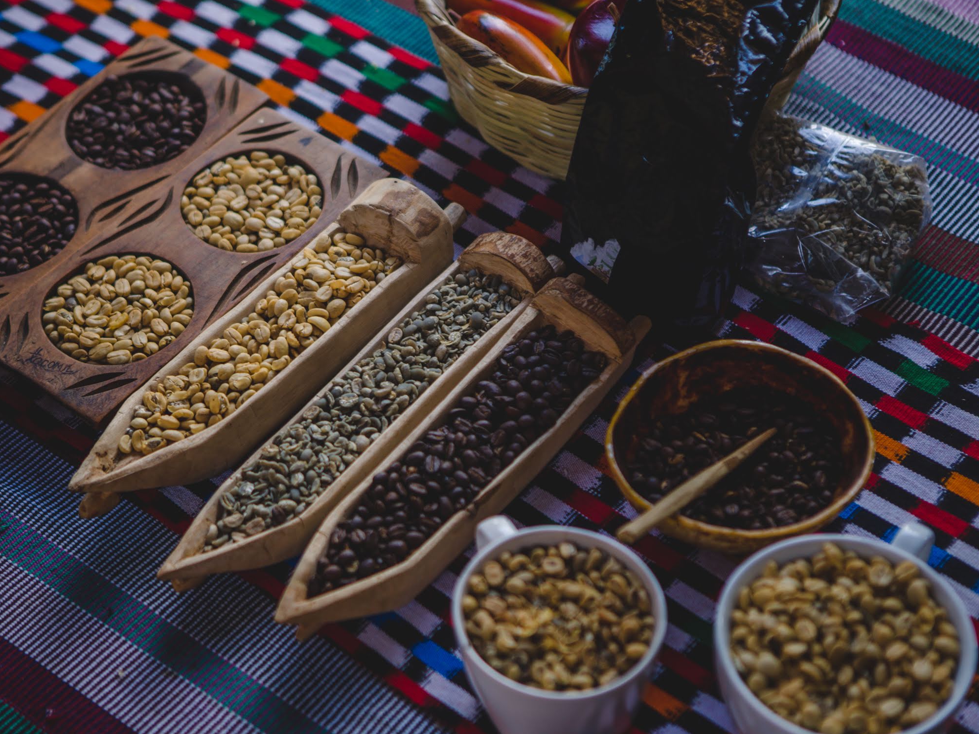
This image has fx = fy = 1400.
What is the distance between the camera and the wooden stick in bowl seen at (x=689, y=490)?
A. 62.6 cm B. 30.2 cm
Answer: A
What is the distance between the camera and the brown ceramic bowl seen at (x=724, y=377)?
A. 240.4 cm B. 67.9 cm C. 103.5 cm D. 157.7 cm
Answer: B
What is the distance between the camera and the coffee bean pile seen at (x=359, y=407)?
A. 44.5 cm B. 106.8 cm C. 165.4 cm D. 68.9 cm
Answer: D
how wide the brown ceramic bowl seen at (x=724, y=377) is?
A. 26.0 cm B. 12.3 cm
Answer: B
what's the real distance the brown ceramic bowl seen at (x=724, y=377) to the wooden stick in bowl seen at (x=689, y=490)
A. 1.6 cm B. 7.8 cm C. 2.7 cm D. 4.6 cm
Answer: B
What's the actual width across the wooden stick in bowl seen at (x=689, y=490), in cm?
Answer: 0.9 cm
